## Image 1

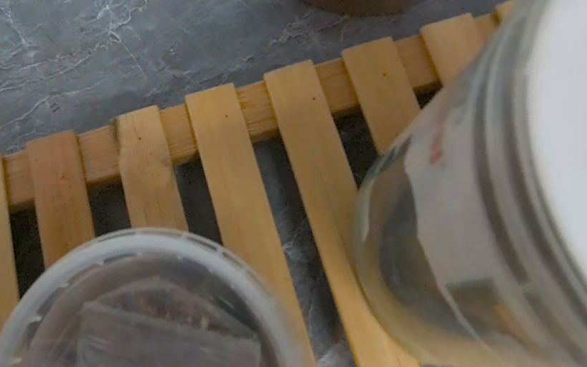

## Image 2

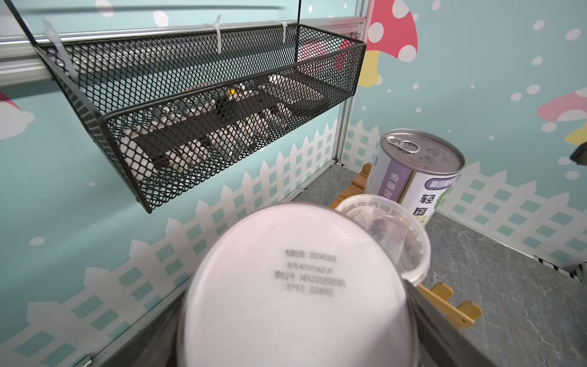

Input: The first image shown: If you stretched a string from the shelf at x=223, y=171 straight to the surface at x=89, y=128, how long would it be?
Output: around 6.4 cm
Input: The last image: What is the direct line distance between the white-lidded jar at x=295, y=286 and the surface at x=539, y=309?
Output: around 67.6 cm
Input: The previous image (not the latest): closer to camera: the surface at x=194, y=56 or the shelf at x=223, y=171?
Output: the shelf at x=223, y=171
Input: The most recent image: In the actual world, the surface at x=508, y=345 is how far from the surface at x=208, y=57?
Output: around 70.9 cm
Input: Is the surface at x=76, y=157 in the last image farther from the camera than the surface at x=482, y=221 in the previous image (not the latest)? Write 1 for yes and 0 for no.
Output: 1
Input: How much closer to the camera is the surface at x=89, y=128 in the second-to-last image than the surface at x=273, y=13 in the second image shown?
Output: 19.4 cm
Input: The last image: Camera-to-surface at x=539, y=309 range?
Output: around 44.0 cm
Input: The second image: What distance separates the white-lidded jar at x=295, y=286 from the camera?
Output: around 7.7 cm
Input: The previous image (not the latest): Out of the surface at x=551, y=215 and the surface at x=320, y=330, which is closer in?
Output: the surface at x=551, y=215
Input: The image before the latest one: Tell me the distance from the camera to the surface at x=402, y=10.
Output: around 22.0 cm
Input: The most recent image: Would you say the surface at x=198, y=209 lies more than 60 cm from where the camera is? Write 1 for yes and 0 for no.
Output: 0
